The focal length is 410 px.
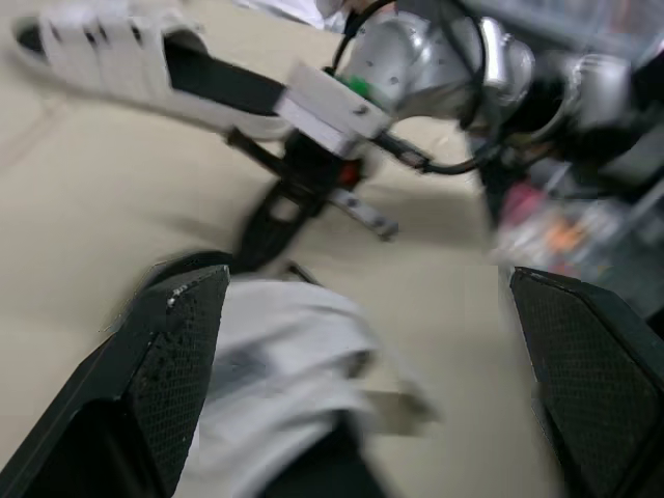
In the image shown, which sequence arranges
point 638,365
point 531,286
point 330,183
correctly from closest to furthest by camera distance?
point 638,365, point 531,286, point 330,183

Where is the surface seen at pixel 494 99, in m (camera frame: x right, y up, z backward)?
(0.111, 0.103, -0.277)

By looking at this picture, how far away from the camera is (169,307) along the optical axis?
6.9 centimetres

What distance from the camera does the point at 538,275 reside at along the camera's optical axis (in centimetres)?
9.2

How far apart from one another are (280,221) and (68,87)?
0.28m

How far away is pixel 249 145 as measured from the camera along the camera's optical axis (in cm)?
25.2

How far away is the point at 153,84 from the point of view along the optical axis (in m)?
0.35

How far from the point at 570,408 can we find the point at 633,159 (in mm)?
314

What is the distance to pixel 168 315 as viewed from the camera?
0.223 feet

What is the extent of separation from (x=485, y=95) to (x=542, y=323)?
223 millimetres

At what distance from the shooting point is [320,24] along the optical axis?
866mm

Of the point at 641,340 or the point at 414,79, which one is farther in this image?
the point at 414,79

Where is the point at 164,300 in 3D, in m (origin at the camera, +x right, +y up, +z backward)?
(-0.029, -0.009, -0.071)

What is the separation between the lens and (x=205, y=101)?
35.8 cm

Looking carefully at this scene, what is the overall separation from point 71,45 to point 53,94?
0.06m

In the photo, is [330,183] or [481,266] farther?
[481,266]

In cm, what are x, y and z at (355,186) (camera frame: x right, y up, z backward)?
(1.4, 3.9, -25.4)

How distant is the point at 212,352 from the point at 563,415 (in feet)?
0.24

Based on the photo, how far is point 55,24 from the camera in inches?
12.78

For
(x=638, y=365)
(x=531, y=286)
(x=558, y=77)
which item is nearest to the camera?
(x=638, y=365)

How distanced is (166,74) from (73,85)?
9.5cm

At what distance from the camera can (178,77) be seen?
368mm

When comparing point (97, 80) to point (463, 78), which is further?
point (97, 80)
